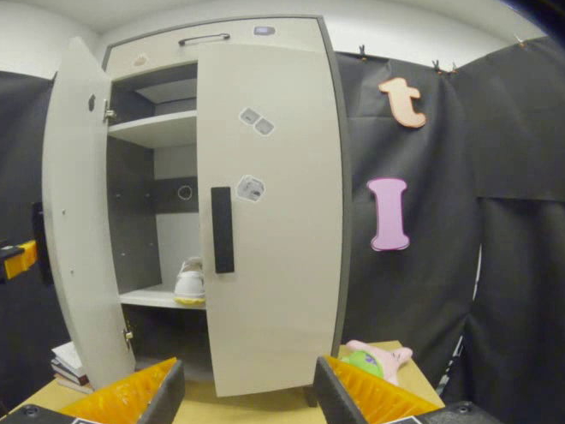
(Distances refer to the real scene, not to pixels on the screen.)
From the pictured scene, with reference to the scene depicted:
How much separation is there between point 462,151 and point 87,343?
4.869 ft

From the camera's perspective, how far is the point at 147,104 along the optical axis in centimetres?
71.9

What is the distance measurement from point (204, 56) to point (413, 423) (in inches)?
23.15

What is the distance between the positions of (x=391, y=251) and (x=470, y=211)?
44.9 centimetres

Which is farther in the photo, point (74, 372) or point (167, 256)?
point (167, 256)

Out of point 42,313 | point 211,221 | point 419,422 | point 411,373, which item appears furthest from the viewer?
point 42,313

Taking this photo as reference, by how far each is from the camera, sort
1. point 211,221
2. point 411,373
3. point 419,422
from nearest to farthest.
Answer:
1. point 419,422
2. point 211,221
3. point 411,373

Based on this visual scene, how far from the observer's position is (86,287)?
400 mm

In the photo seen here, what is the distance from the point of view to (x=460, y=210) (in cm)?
100.8

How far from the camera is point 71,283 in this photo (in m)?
0.36

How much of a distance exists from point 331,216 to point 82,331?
524 millimetres

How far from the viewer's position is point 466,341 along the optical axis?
3.159ft

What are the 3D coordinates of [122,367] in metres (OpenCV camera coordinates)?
(-0.366, 0.400, 0.460)

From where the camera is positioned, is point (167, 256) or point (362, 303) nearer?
point (167, 256)

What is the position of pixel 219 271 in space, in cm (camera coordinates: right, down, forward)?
(-10.3, 11.1, 43.3)

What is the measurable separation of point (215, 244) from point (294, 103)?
31.9 centimetres

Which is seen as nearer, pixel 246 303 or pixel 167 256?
pixel 246 303

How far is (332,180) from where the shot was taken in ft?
1.60

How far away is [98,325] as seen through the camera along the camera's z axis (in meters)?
0.41

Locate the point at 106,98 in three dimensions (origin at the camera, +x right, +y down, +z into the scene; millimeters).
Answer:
(-383, -325, 489)

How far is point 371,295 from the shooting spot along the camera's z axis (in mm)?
1013

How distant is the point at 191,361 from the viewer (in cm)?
57.4

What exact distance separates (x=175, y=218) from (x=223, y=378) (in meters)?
0.54
